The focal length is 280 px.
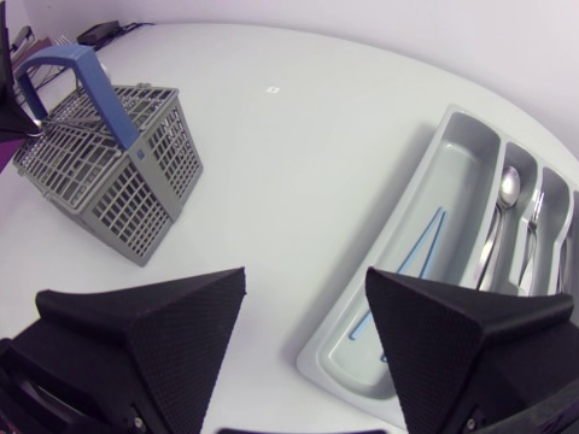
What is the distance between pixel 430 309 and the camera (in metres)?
0.063

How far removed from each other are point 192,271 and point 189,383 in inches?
8.17

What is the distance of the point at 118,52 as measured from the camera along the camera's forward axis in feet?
2.009

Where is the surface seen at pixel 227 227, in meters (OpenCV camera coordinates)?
(-0.066, 0.011, 0.286)

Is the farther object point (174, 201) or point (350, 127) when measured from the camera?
point (350, 127)

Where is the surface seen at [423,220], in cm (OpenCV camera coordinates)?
(14.7, 0.5, 27.5)

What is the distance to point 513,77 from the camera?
0.377 metres

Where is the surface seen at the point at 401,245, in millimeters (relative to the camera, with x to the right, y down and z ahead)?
(113, 30, 262)

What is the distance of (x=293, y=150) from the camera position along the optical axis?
339 millimetres

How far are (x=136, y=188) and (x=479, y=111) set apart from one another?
52.7cm

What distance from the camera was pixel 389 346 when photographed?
0.287 ft

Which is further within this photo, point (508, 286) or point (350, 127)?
point (350, 127)

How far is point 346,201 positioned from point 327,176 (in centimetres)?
4.0

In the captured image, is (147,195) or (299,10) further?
(299,10)

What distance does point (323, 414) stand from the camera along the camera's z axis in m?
0.188

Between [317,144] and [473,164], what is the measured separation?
0.220 meters

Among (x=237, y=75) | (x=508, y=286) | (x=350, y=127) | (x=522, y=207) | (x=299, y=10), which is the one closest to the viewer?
(x=508, y=286)

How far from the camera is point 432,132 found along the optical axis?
1.146 ft

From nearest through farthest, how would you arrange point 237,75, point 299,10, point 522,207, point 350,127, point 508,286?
point 508,286 < point 522,207 < point 350,127 < point 237,75 < point 299,10

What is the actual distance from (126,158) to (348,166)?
0.792ft

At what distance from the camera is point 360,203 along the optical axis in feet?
0.963

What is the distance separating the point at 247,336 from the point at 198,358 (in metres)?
0.169

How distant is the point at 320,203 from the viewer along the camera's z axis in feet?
0.972
